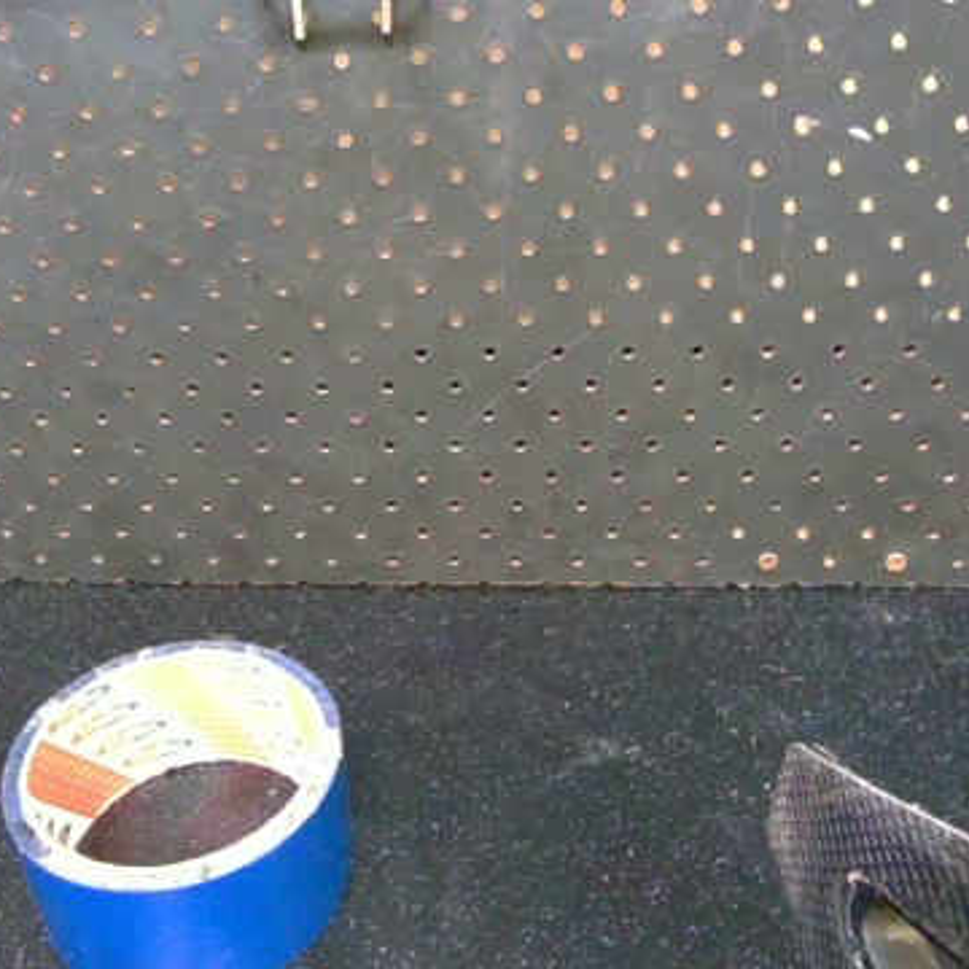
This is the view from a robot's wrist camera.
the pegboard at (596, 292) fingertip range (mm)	253
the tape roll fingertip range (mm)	218
